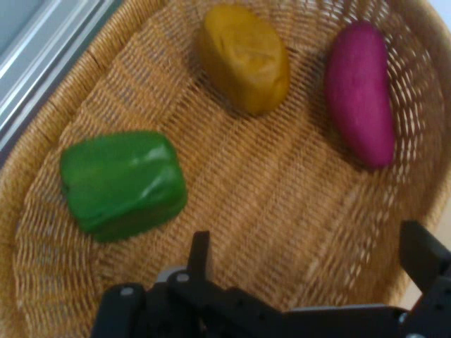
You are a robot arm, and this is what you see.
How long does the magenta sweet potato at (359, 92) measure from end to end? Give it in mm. Probably 111 millimetres.
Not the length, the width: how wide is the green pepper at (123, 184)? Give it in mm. Close to 78 millimetres.
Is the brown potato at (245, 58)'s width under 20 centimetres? yes
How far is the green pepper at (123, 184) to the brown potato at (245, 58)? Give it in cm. The distance is about 12.7 centimetres.
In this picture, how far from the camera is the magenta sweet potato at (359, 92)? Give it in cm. Its depth is about 30.9 centimetres.
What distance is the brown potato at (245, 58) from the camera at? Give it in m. Around 0.313 metres.
